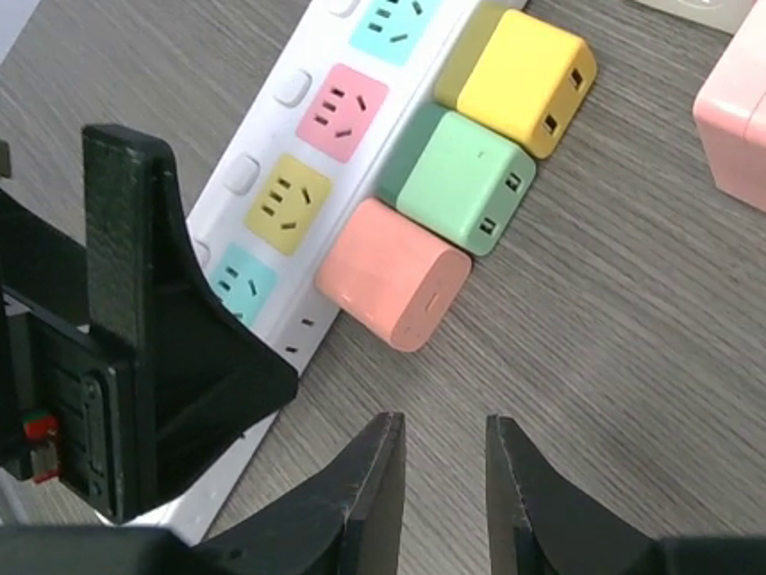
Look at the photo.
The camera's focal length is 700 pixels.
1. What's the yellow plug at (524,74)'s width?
0.039 metres, roughly.
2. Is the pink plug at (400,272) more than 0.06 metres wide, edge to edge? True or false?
False.
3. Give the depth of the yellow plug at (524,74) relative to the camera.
Depth: 0.240 metres.
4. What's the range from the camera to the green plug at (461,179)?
Approximately 0.244 metres.
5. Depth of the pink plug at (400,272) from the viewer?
The pink plug at (400,272) sits about 0.248 metres away.
